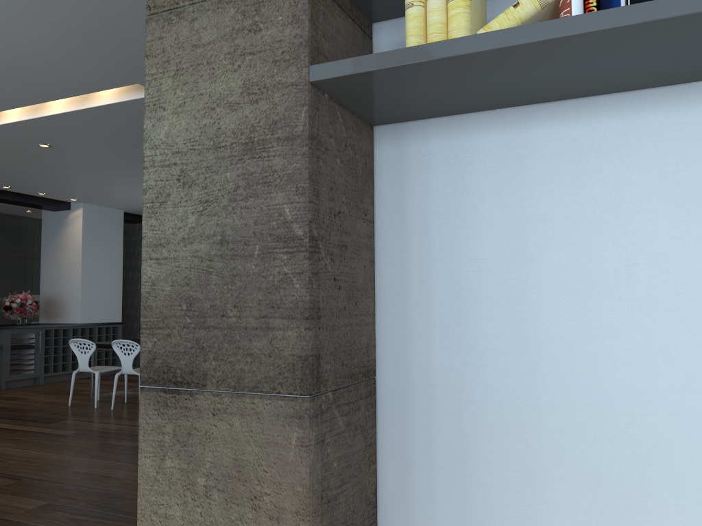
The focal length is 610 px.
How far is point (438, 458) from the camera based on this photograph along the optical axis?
5.47ft

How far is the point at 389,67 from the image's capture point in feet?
4.47

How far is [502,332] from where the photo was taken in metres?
1.62

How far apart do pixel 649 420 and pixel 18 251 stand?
1254 centimetres

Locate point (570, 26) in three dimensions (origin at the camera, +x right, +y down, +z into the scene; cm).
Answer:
(43, -47, 121)

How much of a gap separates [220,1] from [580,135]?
99 centimetres

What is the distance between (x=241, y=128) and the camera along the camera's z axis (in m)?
1.51

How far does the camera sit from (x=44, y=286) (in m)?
10.7

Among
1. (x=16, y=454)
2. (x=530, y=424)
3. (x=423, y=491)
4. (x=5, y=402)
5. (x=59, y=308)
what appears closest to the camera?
(x=530, y=424)

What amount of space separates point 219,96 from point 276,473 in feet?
3.07

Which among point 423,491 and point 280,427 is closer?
point 280,427

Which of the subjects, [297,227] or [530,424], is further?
[530,424]

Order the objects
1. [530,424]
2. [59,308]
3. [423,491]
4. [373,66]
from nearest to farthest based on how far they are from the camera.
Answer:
[373,66]
[530,424]
[423,491]
[59,308]

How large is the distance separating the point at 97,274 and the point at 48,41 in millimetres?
7184

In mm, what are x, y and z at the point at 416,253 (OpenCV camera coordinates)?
(186, -26, 1729)

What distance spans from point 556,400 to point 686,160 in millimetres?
667

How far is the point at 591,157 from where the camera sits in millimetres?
1552

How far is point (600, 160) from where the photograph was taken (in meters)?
1.54

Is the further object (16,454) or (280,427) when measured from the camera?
(16,454)

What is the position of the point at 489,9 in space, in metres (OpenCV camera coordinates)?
(0.38, -0.70, 1.69)

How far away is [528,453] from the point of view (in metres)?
1.57

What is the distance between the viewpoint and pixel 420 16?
140cm

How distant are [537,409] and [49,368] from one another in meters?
9.92
